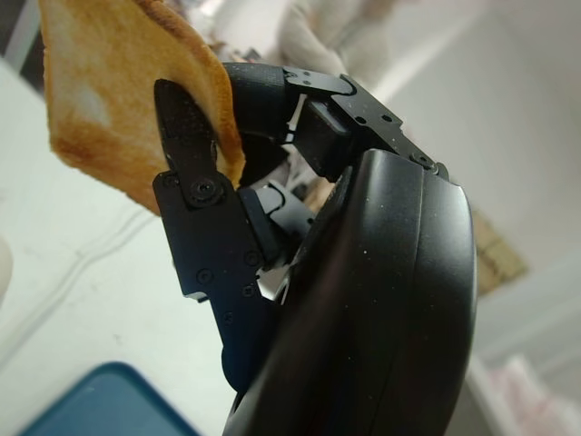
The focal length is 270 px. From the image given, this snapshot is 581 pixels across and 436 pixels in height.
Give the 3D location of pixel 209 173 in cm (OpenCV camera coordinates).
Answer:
(-2.1, -1.1, 7.9)

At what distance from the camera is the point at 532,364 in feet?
8.774

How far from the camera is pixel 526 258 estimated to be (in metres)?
2.615

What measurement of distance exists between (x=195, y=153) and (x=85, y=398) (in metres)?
0.287

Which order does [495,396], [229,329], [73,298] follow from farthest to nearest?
[495,396] > [73,298] > [229,329]

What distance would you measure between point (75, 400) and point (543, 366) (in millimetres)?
3953

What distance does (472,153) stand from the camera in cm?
247.5

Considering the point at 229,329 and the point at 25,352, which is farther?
the point at 25,352

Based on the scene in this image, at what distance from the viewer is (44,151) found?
419 millimetres

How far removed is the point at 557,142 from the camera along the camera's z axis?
2.292m

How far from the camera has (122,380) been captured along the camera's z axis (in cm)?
27.2

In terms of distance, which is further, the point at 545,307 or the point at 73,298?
the point at 545,307

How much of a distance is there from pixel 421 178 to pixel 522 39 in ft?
10.200

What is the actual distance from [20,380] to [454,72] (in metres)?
3.029

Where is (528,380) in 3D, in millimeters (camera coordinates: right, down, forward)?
(1032, 694, 1093)

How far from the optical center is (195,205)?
0.244ft

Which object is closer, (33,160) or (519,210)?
(33,160)

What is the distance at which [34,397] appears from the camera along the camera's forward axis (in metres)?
0.220

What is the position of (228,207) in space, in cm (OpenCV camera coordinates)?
(-1.5, -0.2, 7.6)

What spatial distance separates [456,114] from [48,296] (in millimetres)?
2946

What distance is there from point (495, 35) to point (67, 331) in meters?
3.140

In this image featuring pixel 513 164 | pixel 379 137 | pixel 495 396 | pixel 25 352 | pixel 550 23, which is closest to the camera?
pixel 379 137

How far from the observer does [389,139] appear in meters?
0.093
